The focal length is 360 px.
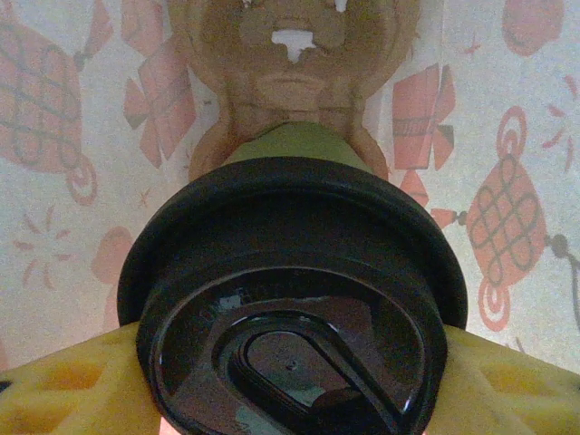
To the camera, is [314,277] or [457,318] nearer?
[314,277]

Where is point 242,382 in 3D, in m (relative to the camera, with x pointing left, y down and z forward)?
(0.010, 0.037, 0.080)

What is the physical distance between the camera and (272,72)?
14.7 cm

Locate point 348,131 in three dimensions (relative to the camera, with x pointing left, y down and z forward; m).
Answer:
(-0.027, -0.039, 0.162)

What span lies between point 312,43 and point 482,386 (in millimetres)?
136

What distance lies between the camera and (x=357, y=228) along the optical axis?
0.241 feet

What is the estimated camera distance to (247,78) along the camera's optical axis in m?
0.147

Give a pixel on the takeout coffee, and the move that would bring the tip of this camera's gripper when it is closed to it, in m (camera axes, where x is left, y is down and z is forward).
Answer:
(290, 308), offset (0.001, -0.016, -0.023)

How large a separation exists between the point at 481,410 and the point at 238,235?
2.20 inches

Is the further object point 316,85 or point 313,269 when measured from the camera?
point 316,85

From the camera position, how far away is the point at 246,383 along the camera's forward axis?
3.15 inches

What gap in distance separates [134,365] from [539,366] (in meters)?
0.084

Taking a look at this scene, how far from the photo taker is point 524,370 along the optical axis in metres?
0.071

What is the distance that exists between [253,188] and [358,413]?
0.189ft

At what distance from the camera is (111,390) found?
0.218ft

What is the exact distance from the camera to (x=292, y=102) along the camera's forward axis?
0.498ft

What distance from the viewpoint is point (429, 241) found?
0.080 meters

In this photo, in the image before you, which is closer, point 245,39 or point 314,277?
point 314,277

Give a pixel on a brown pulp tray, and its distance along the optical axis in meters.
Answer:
(290, 63), 0.148 meters
